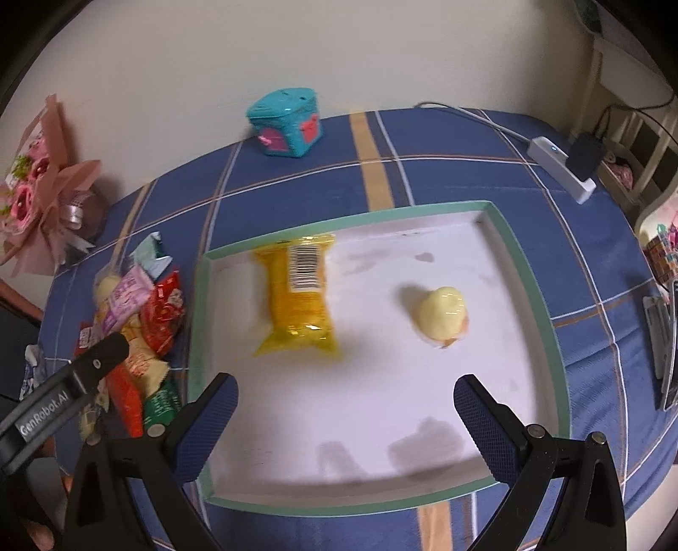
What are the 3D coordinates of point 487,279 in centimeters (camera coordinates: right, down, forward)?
(13.0, -1.7, 20.8)

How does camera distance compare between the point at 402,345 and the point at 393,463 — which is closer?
the point at 393,463

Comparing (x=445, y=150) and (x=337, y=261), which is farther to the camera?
(x=445, y=150)

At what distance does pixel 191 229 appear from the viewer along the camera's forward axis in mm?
291

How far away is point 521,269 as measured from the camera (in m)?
0.187

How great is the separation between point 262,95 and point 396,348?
0.415 metres

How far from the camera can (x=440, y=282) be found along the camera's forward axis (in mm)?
214

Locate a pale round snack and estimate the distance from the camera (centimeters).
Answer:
(443,314), 17.0 centimeters

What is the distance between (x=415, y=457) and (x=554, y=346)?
0.137 meters

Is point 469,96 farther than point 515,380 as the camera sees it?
Yes

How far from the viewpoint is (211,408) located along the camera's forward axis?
78mm

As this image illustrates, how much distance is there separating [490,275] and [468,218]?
63 mm

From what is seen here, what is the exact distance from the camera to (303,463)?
0.170m

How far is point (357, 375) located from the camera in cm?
19.3

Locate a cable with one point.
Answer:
(509, 131)

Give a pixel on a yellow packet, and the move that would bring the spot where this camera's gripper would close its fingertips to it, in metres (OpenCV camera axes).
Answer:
(301,305), offset (-0.029, -0.032, 0.046)

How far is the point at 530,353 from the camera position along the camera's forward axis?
17.5cm

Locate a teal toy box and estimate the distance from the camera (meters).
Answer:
(288, 127), 0.269 meters

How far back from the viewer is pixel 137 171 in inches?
14.11

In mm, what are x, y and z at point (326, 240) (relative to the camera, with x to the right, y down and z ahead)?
(-15, -50, 224)

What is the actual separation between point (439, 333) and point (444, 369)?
2.9 cm
